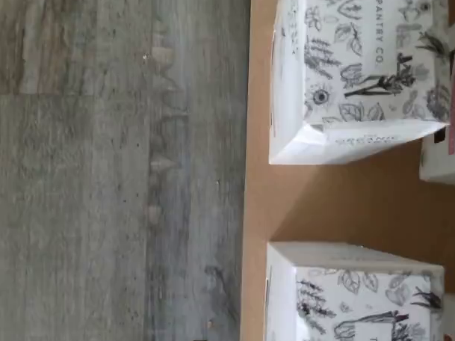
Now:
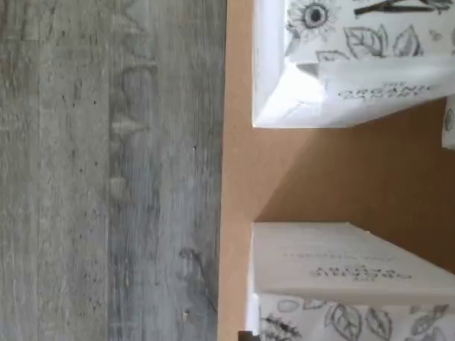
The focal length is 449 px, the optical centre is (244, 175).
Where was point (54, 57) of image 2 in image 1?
[105, 108]
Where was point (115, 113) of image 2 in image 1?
[154, 153]
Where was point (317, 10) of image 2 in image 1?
[322, 94]
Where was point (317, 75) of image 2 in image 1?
[322, 131]
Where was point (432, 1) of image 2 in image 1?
[390, 88]
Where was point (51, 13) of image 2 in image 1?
[104, 74]
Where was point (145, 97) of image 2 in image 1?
[178, 141]
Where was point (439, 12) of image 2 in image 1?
[395, 94]
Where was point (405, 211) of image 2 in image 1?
[391, 231]
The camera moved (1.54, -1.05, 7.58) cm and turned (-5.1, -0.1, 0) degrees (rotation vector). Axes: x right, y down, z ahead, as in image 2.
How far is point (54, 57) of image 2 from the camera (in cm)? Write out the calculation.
In image 1: (105, 108)
Lens distortion: small
Without the rotation = (105, 108) rotated by (5.1, 0.1, 0) degrees = (103, 67)
Parallax in x = 103 − 54 = 49 px
Pixels from centre = 103 − 244 = -141 px
Depth = (focal length × move right − pixels from centre × move ahead) ÷ parallax = (449 × 1.54 − (-141) × 7.58) ÷ 49 = (691.46 − (-1068.78)) ÷ 49 = 1760.24 ÷ 49 = 35.9 cm
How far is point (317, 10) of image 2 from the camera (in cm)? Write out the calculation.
In image 1: (322, 94)
Lens distortion: small
Without the rotation = (322, 94) rotated by (5.1, 0.1, 0) degrees = (324, 52)
Parallax in y = 52 − 10 = 42 px
Pixels from centre = 52 − 175 = -123 px
Depth = (focal length × move down − pixels from centre × move ahead) ÷ parallax = (449 × (-1.05) − (-123) × 7.58) ÷ 42 = (-471.45 − (-932.34)) ÷ 42 = 460.89 ÷ 42 = 11.0 cm
